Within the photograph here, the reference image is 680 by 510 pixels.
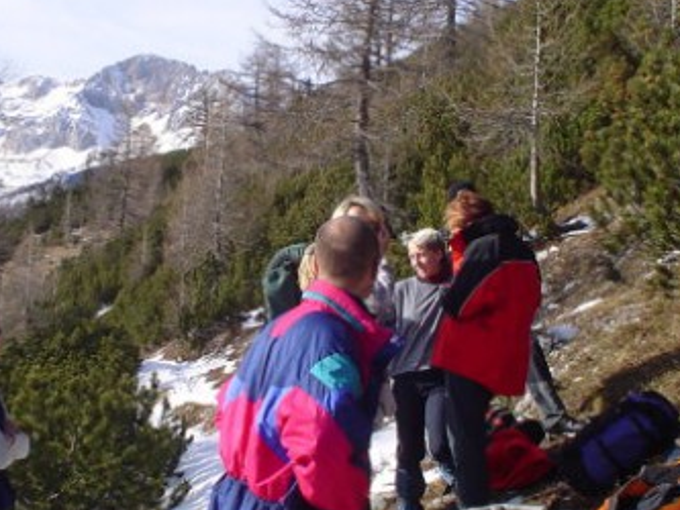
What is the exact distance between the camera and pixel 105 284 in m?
32.2

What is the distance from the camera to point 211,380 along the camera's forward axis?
15634mm

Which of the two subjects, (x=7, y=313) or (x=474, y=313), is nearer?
(x=474, y=313)

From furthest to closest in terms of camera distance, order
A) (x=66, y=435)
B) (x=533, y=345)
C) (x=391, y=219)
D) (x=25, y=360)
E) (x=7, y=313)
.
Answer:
(x=7, y=313) → (x=391, y=219) → (x=25, y=360) → (x=66, y=435) → (x=533, y=345)

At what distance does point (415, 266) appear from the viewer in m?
4.96

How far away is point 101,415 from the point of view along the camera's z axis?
8.75m

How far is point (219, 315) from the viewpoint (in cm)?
2031

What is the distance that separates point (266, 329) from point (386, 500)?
333cm

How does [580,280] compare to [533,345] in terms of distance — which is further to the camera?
[580,280]

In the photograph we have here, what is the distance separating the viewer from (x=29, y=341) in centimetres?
1501

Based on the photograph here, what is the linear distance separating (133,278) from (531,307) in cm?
2780

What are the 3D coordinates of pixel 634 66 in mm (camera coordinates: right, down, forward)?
(5715, -3716, 16874)

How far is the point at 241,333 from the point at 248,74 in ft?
25.6

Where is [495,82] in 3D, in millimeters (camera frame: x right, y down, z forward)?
(3361, -3794, 18552)

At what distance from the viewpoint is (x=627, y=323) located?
7852 millimetres

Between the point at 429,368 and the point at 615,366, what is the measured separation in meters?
2.92

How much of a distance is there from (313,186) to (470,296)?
19.6 meters

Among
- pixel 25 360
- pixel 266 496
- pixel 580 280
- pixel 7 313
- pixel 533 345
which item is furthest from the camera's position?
pixel 7 313

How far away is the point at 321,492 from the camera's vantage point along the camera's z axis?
2243 millimetres

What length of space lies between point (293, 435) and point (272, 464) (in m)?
0.14

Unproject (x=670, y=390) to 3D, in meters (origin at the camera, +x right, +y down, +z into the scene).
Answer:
(2.20, 0.91, 5.85)

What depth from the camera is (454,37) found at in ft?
76.9

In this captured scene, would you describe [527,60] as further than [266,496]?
Yes
